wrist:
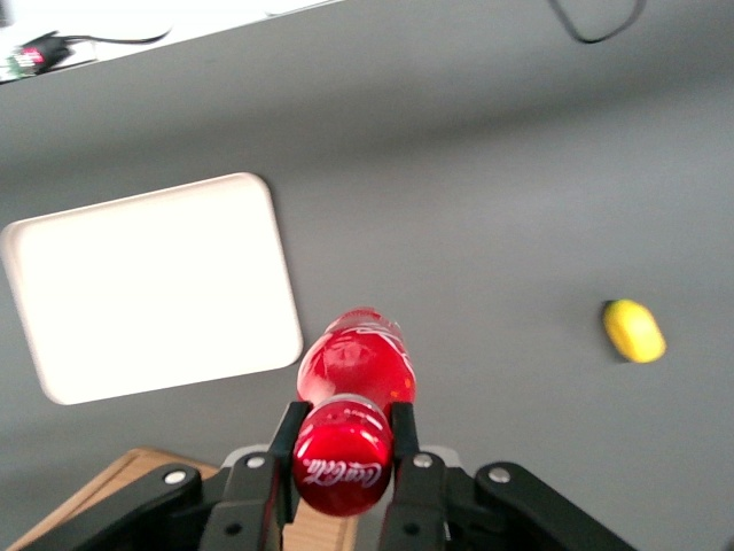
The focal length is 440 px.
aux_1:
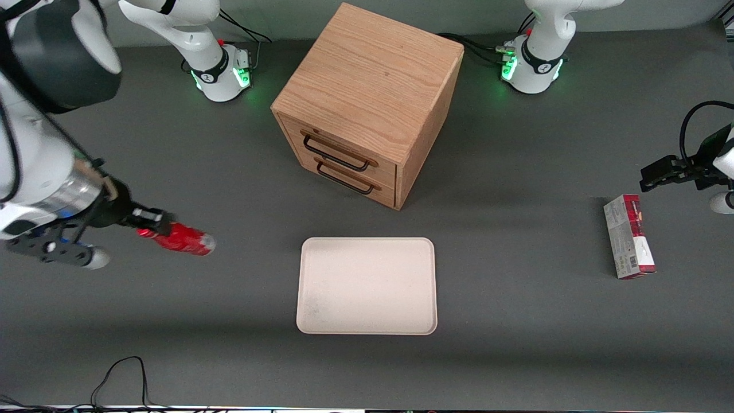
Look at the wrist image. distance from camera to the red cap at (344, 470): 11 centimetres
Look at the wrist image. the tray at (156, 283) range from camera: 59 centimetres
